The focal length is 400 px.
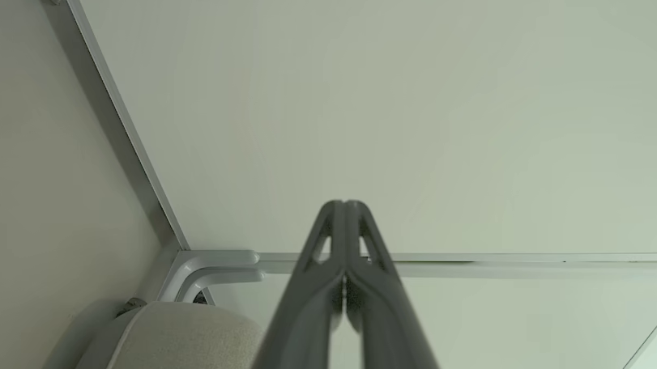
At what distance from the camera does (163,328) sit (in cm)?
62.5

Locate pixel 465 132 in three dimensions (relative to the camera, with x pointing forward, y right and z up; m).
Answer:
(0.657, 0.228, 0.086)

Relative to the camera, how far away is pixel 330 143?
0.697 meters

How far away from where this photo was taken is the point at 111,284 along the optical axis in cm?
76.1

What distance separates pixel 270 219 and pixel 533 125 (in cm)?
51.9

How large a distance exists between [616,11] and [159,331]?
31.72 inches

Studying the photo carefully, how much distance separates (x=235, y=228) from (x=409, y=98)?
464mm

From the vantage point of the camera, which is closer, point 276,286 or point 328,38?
point 328,38

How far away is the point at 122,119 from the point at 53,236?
0.226 meters

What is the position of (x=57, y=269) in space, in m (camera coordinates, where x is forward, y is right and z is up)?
(0.628, -0.436, -0.136)

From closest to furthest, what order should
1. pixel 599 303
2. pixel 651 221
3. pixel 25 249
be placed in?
1. pixel 25 249
2. pixel 651 221
3. pixel 599 303

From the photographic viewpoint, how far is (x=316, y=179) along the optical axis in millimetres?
751

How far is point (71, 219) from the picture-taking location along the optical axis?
665mm

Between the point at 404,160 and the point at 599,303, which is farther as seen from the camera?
the point at 599,303

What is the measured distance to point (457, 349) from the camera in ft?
3.540

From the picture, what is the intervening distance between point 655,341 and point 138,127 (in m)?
1.315

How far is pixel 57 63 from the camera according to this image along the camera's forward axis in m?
0.634

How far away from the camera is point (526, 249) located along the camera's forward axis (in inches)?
32.39

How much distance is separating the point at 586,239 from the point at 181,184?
2.710 feet

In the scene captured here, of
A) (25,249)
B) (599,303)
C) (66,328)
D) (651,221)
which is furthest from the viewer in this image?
(599,303)

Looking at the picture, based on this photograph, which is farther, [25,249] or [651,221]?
[651,221]

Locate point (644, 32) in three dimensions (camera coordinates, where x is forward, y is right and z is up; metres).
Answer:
(0.528, 0.434, 0.209)

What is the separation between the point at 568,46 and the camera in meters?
0.552
